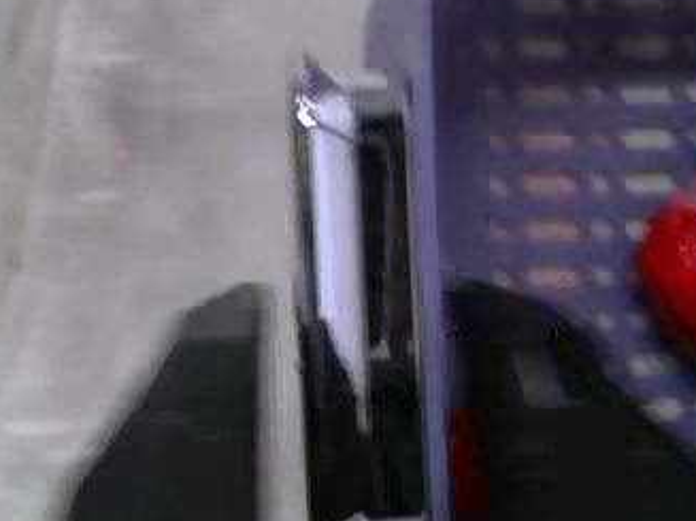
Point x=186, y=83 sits 13.4 cm from the camera.
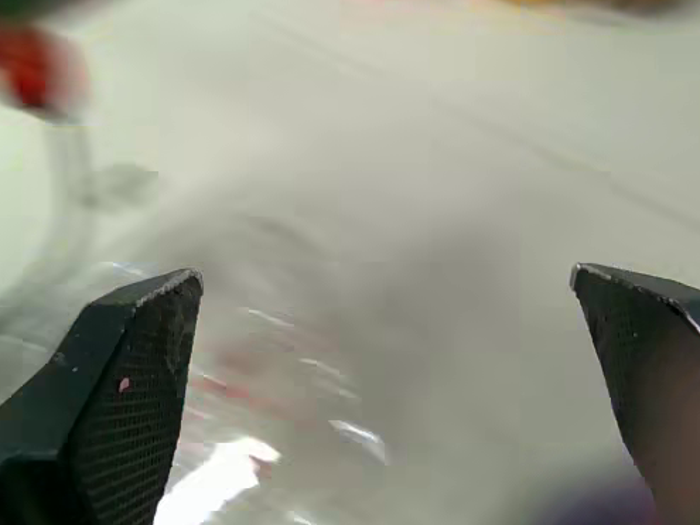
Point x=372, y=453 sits 26.1 cm from the camera.
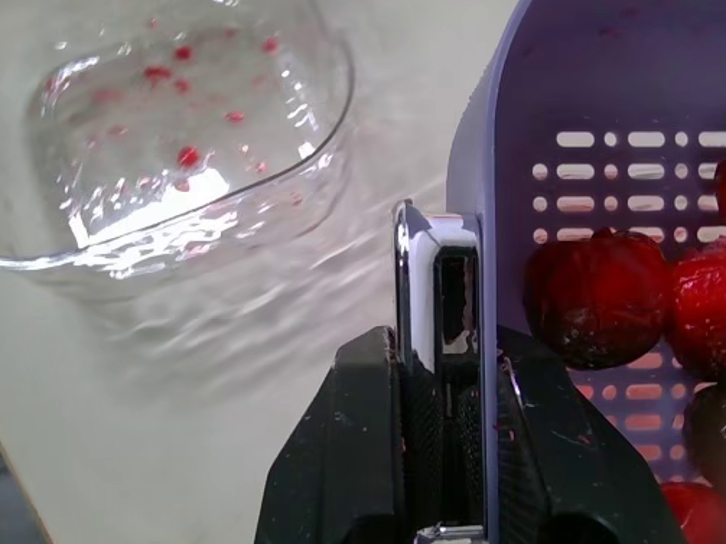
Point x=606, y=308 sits 11.1 cm from the camera.
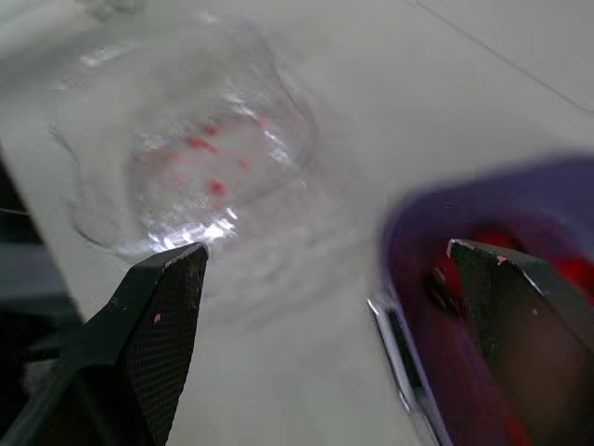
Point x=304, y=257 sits 23.9 cm from the camera.
